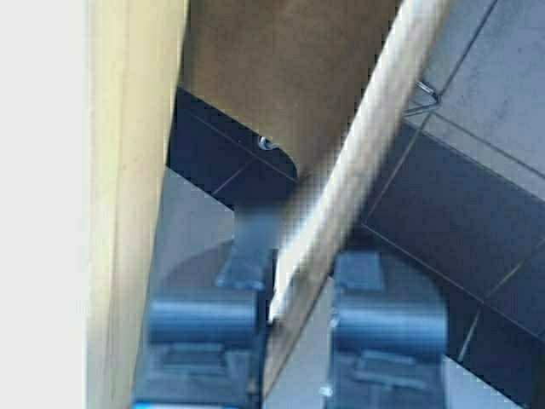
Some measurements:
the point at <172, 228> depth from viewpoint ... 96.6 cm.
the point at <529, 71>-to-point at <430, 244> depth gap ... 22.9 cm.
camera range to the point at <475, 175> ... 89.4 cm.
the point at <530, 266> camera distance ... 94.2 cm.
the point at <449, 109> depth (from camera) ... 85.7 cm.
